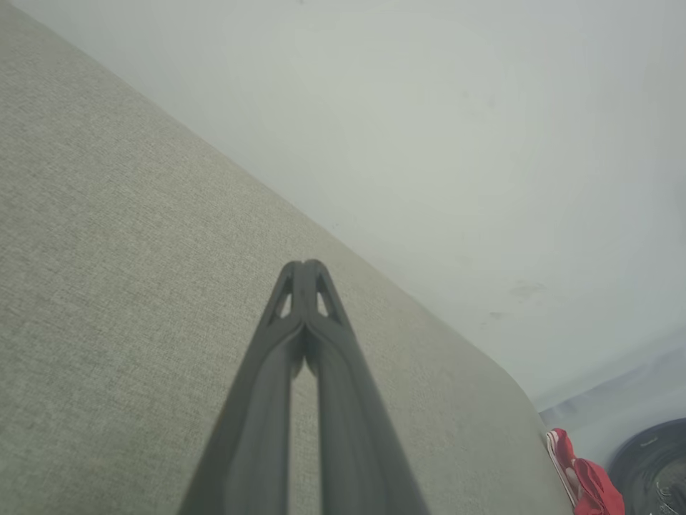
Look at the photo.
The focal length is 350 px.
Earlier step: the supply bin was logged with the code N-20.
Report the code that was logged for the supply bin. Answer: N-20
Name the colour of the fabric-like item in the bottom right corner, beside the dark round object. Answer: It is red with some white.
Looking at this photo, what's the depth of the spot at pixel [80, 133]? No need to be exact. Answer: 10 inches or so.
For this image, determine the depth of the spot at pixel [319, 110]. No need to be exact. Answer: The spot at pixel [319, 110] sits about 23 inches away.
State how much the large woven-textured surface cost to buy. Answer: Can't tell from the photo.
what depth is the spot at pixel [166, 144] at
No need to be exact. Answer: Approximately 13 inches.
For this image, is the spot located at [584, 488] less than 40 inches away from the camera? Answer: Yes
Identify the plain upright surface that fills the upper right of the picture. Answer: It is a white wall.
